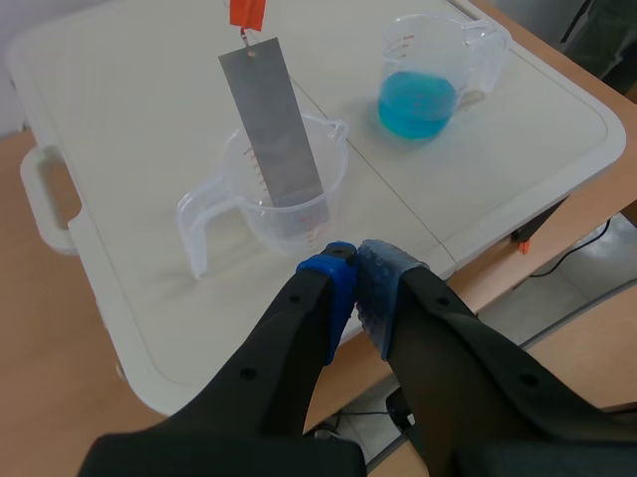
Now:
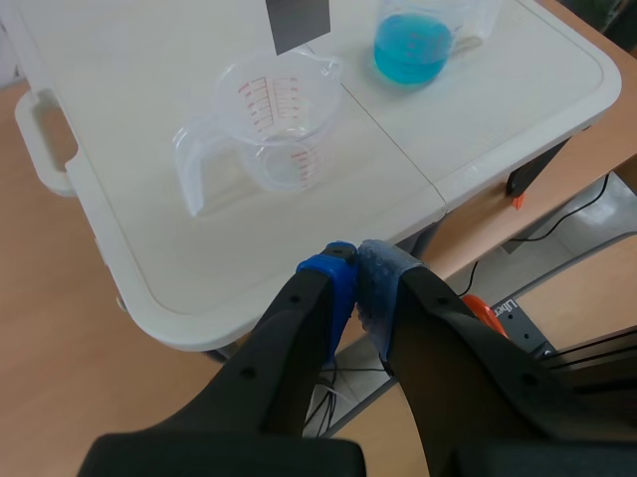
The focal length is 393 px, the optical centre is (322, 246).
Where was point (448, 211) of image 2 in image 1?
[457, 268]
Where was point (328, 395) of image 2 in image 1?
[332, 437]
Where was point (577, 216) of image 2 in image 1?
[583, 251]
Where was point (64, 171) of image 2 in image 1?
[66, 229]
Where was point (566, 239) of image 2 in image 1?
[572, 275]
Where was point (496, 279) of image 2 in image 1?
[502, 316]
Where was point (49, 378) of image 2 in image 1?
[42, 436]
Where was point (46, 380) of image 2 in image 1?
[39, 439]
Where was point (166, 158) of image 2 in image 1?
[170, 216]
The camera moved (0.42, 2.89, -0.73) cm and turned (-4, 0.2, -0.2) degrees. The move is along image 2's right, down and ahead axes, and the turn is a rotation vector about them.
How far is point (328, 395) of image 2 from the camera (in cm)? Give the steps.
Match in image 1: (332, 437)
Lens distortion: small
With the camera's turn undone = (332, 437) rotated by (4, -0.2, 0.2) degrees = (330, 404)
Disparity in y = 404 − 395 = 9 px, too small to triangulate
Depth ≈ 95.4 cm
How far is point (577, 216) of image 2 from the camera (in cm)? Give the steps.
Match in image 1: (583, 251)
Lens distortion: small
With the camera's turn undone = (583, 251) rotated by (4, -0.2, 0.2) degrees = (581, 224)
Disparity in y = 224 − 216 = 8 px, too small to triangulate
Depth ≈ 131.3 cm
